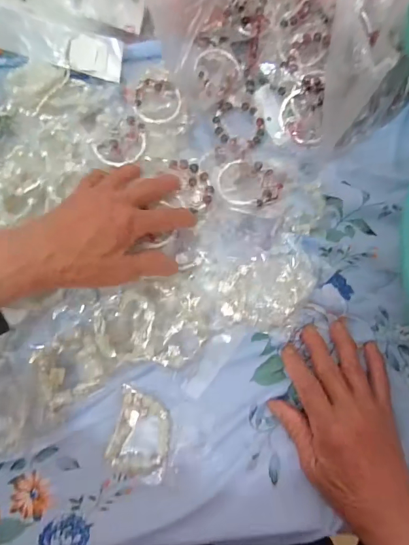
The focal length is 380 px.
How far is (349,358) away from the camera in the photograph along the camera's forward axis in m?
0.316

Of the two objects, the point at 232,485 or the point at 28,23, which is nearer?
the point at 232,485

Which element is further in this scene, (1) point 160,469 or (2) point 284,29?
(2) point 284,29

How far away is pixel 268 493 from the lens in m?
0.302

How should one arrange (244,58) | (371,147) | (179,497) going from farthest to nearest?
(244,58) → (371,147) → (179,497)

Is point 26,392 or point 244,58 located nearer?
point 26,392

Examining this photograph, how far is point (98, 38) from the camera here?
44.1cm

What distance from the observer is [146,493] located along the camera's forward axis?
0.986ft

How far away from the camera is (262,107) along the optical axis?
17.85 inches

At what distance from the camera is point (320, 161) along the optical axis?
42.0cm

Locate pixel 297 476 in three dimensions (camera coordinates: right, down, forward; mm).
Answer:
(76, 166, 304)

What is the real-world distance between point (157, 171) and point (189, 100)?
0.112 metres

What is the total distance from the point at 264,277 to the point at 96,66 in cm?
32.8

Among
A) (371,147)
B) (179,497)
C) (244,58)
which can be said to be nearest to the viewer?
(179,497)

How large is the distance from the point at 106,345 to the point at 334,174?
0.295 m

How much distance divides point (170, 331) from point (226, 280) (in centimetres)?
6.9

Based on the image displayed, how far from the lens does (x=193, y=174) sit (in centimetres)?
38.7

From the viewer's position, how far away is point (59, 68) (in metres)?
0.466

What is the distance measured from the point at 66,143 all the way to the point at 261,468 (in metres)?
0.373

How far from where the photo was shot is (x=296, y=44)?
424 millimetres

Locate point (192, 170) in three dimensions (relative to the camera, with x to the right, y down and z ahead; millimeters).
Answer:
(-12, -105, 388)

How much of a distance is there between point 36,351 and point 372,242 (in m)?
0.337

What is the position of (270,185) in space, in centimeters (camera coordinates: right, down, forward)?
(6.8, -8.9, 38.5)
